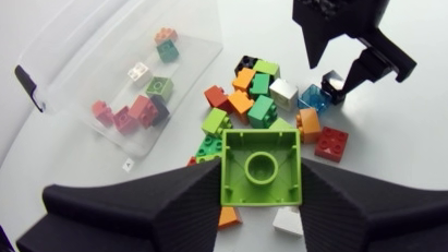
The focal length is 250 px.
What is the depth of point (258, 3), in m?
0.473
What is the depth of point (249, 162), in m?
0.093
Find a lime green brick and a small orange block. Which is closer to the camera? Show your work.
Lime green brick: at (262, 155), depth ≈ 9.4 cm
Small orange block: at (307, 117), depth ≈ 27.6 cm
Compare the depths: 9.4 < 27.6
Closer: lime green brick
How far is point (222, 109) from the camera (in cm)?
31.1
